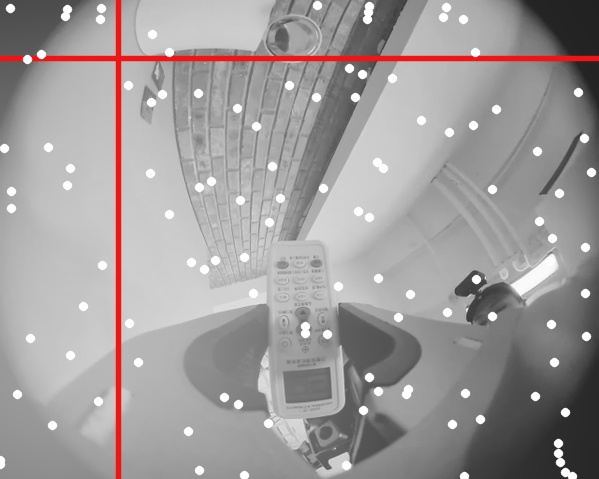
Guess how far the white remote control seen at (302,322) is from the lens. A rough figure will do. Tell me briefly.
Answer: Close to 81mm.
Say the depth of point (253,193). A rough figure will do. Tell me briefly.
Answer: Estimated at 676mm.
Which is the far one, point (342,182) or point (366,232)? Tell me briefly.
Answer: point (366,232)
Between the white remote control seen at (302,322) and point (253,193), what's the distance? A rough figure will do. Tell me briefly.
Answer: Best guess: 697mm.
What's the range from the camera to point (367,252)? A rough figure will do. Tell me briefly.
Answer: 2489mm.
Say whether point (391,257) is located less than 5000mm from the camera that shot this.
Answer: yes
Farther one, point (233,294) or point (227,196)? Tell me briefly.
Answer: point (233,294)
